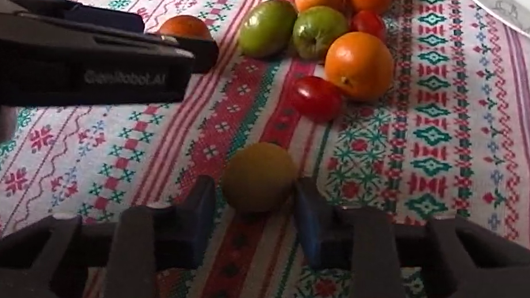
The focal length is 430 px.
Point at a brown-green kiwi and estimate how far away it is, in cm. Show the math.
Pixel: (258, 177)
Opposite edges: (240, 213), (275, 144)
Span in pixels = √((275 - 240)² + (213 - 144)²) = 77 px
True span ≈ 2.7 cm
Distance from the camera = focal length · true span / span in pixels = 430 · 2.7 / 77 = 15.1 cm
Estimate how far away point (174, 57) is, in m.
0.15
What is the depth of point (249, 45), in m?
0.23
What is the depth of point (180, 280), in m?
0.15
